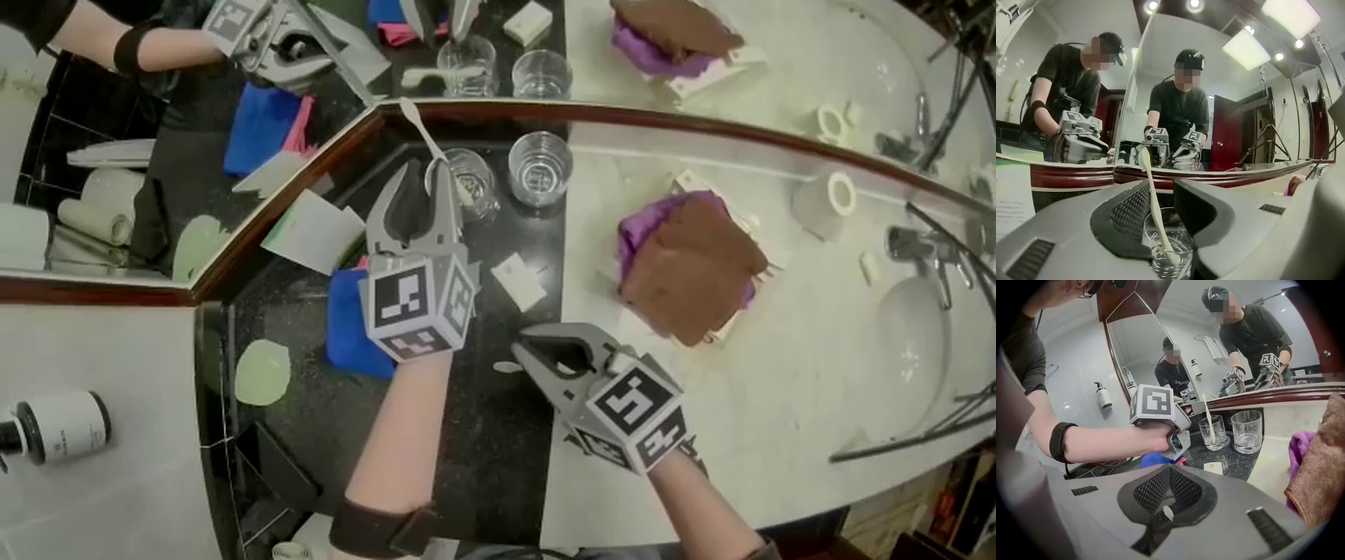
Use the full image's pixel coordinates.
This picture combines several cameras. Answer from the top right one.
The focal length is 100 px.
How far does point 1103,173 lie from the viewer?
5.76 inches

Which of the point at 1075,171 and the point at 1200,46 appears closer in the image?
the point at 1075,171

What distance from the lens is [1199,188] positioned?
79 millimetres

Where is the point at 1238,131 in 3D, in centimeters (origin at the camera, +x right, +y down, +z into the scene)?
(133.8, -13.9, 181.6)

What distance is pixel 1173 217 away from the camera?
5.36 inches

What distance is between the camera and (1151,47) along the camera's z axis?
1021mm

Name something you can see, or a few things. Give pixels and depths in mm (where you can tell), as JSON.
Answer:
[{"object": "toothbrush", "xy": [1153, 203], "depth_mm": 133}, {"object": "cup", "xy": [1179, 255]}]

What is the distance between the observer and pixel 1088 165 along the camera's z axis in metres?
0.131

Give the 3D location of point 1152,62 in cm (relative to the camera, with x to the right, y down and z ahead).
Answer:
(-25.9, -122.9, 131.4)

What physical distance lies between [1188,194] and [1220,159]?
1892 millimetres

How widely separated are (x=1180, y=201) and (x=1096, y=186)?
137 mm

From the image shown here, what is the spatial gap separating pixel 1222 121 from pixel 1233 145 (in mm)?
516

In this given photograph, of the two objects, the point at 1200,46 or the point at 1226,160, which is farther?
the point at 1226,160

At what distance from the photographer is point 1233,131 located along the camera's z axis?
5.861 ft

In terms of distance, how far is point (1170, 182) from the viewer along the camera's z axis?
184mm

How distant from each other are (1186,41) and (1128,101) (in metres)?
1.362

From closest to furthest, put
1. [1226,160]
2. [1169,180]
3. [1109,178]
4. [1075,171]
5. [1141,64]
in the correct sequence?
1. [1075,171]
2. [1109,178]
3. [1169,180]
4. [1141,64]
5. [1226,160]

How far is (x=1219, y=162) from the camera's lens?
1719 mm
